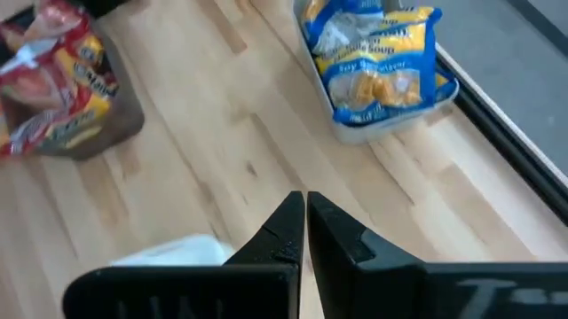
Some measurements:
Operator: What depth would a depth sensor at the camera report for point (91, 14)?
Options: 47cm | 93cm | 183cm
Robot: 47cm
Operator: What distance separates point (426, 118) from the camera?
Options: 38cm | 70cm | 21cm
Robot: 38cm
Operator: How much further from the lens than point (100, 171) is point (523, 97)?
Options: 17cm | 183cm | 84cm | 38cm
Robot: 84cm
Operator: Tell me the distance from the viewpoint to point (171, 91).
Options: 43cm | 153cm | 81cm
Robot: 43cm
Operator: Point (288, 15) — depth?
Options: 65cm | 44cm
Robot: 44cm
Operator: How far does point (98, 43) lie from the point of view of this shot?
Options: 79cm | 39cm
Robot: 39cm
Operator: Q: distance between point (98, 43) and point (288, 15)?
Options: 15cm | 49cm | 28cm | 9cm
Robot: 28cm
